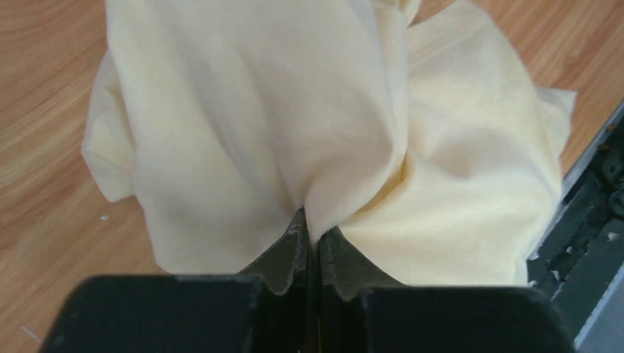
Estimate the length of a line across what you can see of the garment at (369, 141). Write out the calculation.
Physical span ~ 27.8 cm
Opposite edges: (85, 138), (564, 144)
Apparent span = sqrt((564 - 85)**2 + (144 - 138)**2) = 479 px
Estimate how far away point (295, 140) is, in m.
0.134
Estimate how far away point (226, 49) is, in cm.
13.0
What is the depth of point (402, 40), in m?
0.144
